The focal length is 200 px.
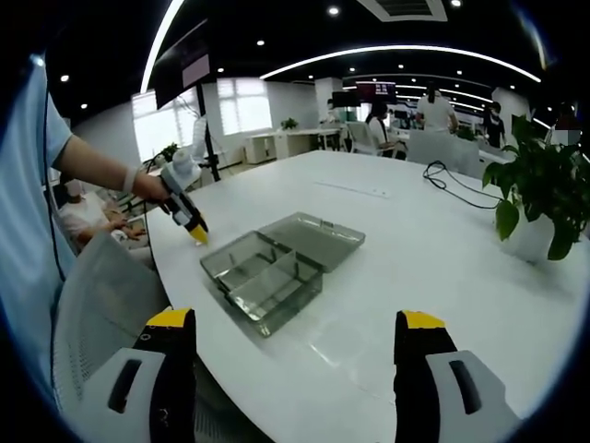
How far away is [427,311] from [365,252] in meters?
0.16

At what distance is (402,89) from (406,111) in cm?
70.2

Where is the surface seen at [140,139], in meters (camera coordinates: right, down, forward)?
(-3.553, -1.976, 3.086)

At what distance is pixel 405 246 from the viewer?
1.072 feet

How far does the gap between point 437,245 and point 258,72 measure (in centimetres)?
603.2

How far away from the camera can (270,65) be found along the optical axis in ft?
12.63

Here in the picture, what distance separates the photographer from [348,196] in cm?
55.9

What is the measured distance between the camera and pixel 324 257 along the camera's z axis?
0.29 metres

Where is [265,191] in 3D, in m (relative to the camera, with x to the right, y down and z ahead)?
(-0.107, -0.120, 0.667)

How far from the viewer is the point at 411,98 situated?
13.654ft

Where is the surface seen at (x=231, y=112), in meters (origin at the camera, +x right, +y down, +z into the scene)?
(-1.680, -2.995, 4.314)

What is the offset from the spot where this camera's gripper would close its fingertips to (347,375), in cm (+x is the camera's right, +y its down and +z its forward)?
(5.0, 9.5, 3.1)

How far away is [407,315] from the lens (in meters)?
0.10

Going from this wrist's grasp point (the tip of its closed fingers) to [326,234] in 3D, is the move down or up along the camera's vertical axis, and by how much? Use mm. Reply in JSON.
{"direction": "up", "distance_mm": 46}

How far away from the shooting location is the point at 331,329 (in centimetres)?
21.3

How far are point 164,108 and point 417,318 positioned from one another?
17.264ft

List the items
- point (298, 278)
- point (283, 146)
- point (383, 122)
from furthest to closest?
1. point (283, 146)
2. point (383, 122)
3. point (298, 278)

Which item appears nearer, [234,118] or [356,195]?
[356,195]

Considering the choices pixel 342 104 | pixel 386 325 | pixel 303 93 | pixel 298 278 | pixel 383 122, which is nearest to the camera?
pixel 386 325

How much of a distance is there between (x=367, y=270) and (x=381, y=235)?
0.11m

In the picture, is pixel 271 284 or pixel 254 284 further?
pixel 271 284

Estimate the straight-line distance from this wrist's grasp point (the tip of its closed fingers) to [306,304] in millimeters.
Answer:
132

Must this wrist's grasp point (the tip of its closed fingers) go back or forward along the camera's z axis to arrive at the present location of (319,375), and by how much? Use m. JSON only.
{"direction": "forward", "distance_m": 0.037}

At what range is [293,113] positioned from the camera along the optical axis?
215.61 inches

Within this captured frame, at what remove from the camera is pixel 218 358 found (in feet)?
0.60

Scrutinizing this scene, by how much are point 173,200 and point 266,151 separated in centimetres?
488.2
